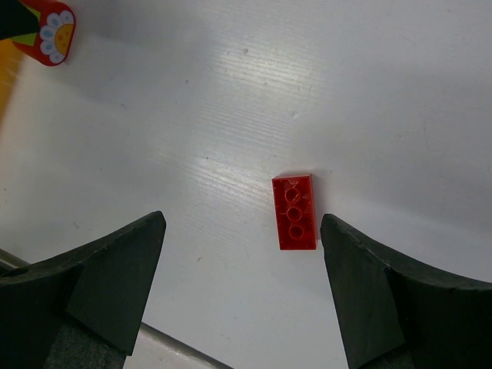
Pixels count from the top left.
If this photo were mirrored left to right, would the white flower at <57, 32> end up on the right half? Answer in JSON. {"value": "yes"}
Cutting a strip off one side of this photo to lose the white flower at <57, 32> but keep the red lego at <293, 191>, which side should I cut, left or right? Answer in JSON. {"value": "left"}
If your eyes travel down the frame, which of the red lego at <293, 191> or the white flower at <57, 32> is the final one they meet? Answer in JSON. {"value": "the red lego"}
